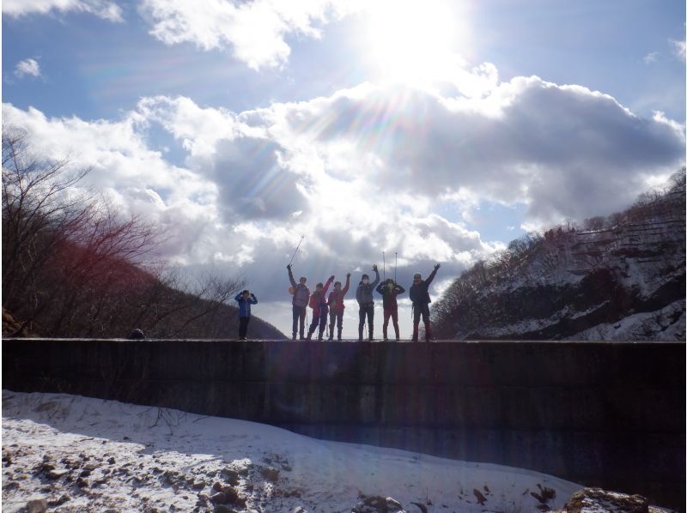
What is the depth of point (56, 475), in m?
6.363
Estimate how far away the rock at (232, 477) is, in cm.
686.3
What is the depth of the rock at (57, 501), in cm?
592.6
